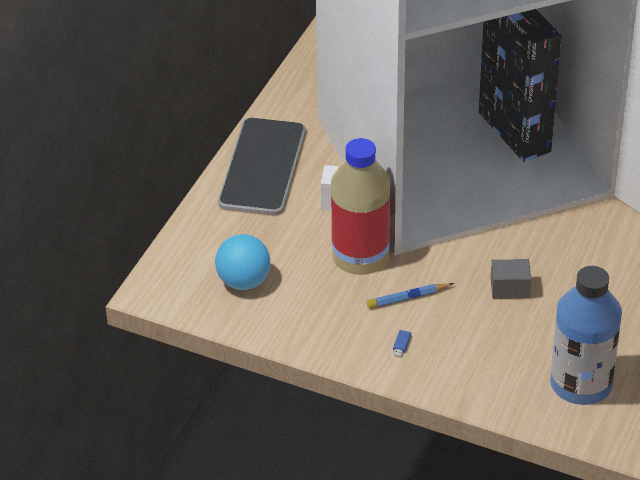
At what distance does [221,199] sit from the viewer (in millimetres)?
2189

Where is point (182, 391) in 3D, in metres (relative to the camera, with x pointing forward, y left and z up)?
(3.025, 0.203, -0.223)

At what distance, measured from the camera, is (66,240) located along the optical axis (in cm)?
250.1

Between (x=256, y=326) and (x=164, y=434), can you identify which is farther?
(x=164, y=434)

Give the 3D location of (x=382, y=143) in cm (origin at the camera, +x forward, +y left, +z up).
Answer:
(207.5, -6.3, 9.8)

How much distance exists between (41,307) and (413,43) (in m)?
0.58

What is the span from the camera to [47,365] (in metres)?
2.55

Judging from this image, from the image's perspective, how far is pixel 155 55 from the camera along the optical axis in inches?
102.10

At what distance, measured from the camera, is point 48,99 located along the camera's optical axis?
92.46 inches

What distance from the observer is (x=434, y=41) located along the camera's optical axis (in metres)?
2.28

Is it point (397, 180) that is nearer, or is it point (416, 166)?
point (397, 180)

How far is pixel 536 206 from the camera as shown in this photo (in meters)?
2.18

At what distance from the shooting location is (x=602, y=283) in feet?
6.23

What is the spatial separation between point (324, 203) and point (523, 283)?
24.2cm

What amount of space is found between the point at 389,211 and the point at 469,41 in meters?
0.30

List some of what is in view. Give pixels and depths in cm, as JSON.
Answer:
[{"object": "block", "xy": [510, 279], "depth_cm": 206.8}, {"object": "plug", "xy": [401, 342], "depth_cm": 203.8}]

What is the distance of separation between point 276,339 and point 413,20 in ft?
1.15

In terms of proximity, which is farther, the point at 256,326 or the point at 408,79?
the point at 408,79
